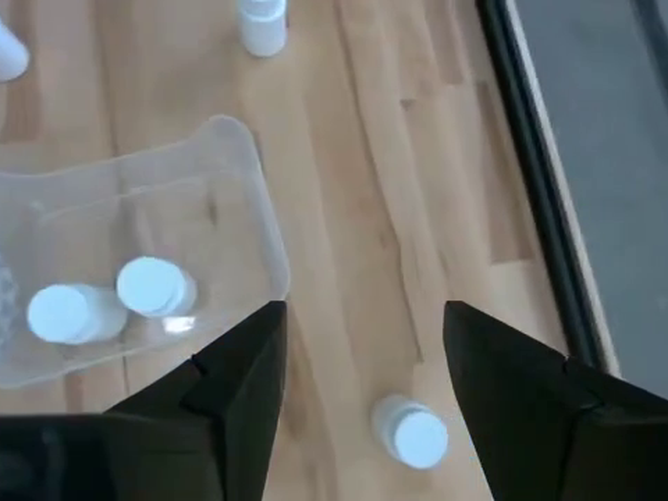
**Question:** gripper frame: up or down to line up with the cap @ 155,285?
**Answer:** down

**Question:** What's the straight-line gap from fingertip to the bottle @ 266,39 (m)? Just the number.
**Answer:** 0.354

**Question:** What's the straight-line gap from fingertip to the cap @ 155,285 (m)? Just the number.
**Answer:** 0.222

